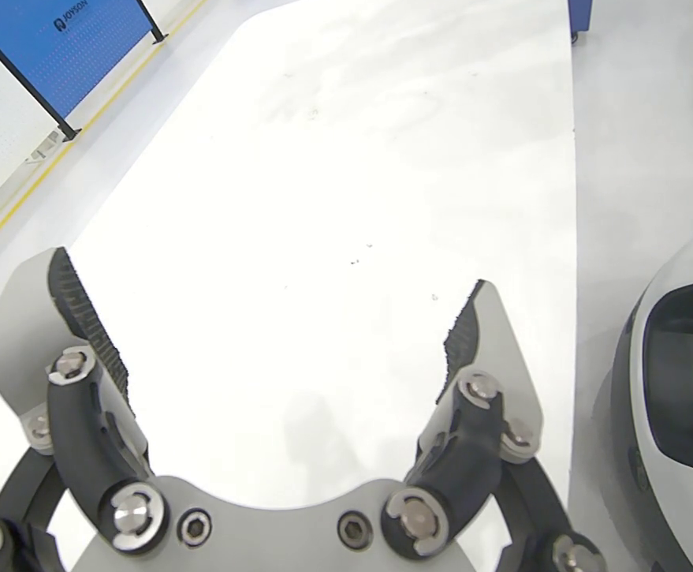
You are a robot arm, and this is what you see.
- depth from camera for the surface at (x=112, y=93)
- Approximately 286.9 cm.
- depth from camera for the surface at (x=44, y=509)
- Approximately 7.2 cm.
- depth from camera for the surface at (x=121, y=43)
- Approximately 290.6 cm.
